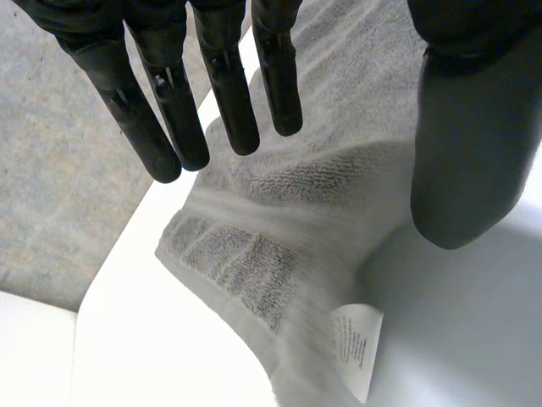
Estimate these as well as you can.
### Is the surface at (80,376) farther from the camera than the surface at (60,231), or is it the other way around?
surface at (60,231)

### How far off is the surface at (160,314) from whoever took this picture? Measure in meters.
0.363

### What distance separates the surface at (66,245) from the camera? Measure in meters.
0.635

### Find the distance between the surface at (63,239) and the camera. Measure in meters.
0.629

